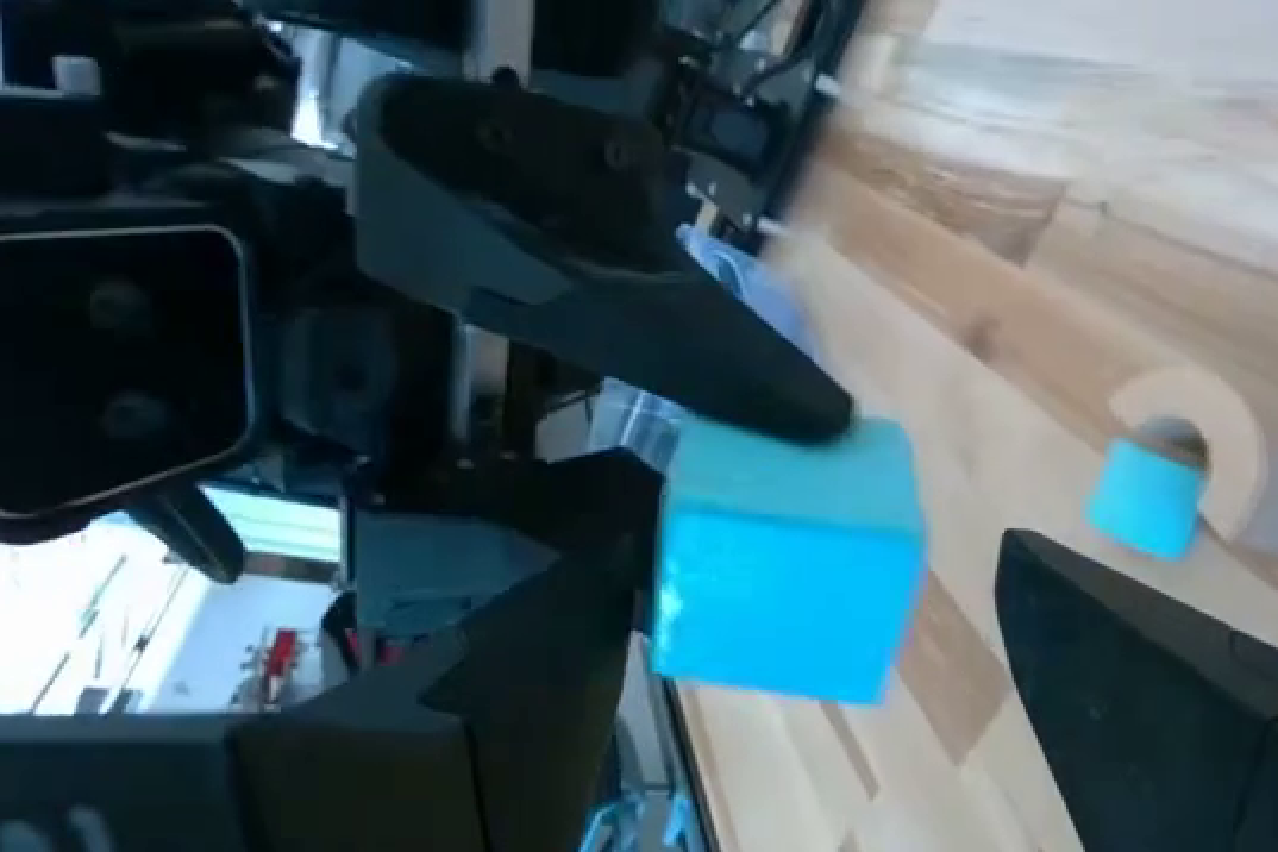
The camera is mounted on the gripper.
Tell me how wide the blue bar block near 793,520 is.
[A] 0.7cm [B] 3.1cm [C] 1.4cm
[B]
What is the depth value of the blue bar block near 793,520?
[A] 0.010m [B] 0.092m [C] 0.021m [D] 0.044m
[B]
